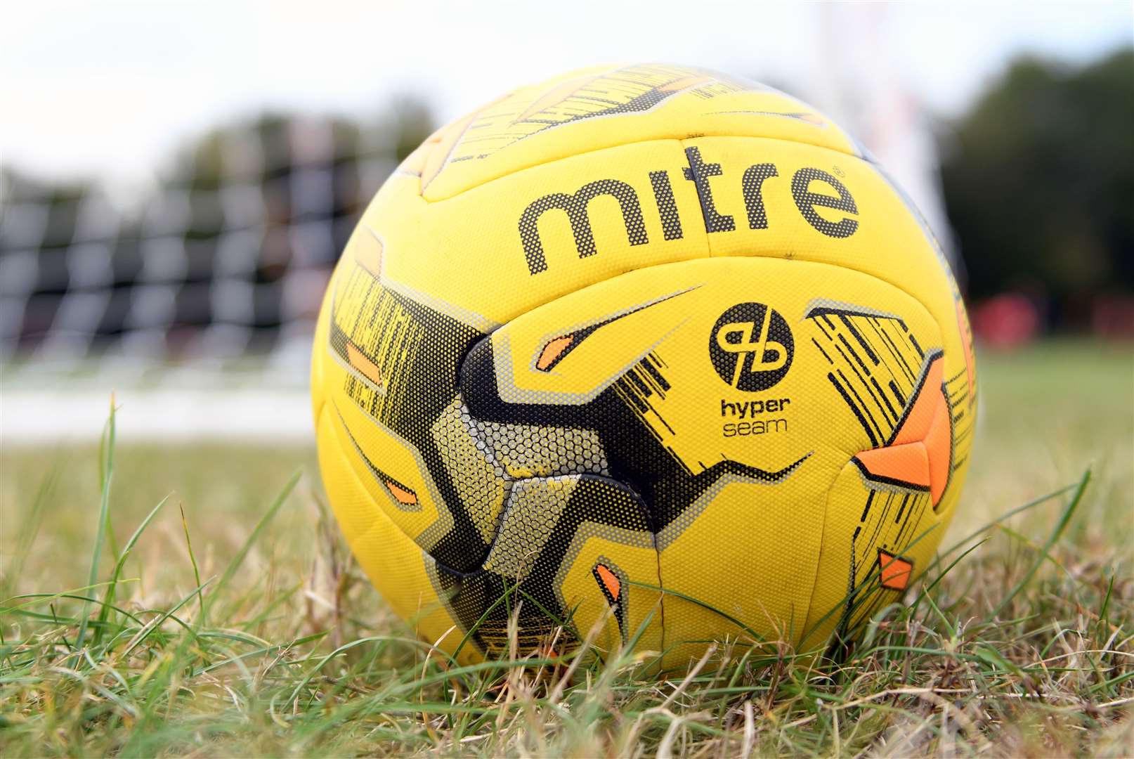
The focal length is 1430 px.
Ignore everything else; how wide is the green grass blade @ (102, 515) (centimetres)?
0.3 cm

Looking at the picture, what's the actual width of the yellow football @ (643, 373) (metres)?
0.214 m

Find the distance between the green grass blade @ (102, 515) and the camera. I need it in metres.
0.482 m

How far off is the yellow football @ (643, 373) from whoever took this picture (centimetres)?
44.7 cm

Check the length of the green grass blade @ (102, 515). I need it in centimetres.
8.9 cm

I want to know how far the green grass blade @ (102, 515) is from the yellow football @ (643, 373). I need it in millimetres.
190 mm

